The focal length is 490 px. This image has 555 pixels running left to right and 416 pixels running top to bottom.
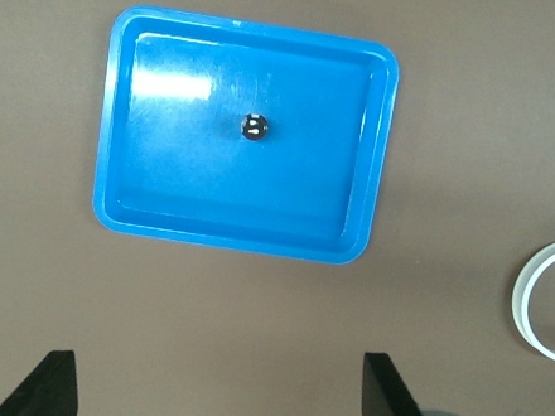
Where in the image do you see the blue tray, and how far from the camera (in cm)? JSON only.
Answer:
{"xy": [145, 178], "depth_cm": 59.5}

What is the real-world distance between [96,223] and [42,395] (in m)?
0.504

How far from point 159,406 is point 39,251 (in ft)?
0.845

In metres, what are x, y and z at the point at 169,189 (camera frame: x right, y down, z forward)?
(-0.134, -0.023, 0.599)

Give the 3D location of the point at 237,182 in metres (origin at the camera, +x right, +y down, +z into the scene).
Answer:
(-0.050, -0.032, 0.605)

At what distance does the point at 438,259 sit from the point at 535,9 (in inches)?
12.85

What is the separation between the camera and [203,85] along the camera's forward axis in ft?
1.907

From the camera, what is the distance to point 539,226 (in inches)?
25.42

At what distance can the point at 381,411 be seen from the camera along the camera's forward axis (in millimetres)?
131

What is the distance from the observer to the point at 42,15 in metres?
0.553

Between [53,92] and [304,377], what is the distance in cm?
48.2

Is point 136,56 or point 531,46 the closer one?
point 136,56

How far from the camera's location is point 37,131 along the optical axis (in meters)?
0.575

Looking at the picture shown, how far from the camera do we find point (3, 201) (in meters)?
0.585

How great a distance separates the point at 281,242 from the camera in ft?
1.983

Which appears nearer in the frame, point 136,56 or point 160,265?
point 136,56

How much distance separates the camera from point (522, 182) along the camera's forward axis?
0.634 m
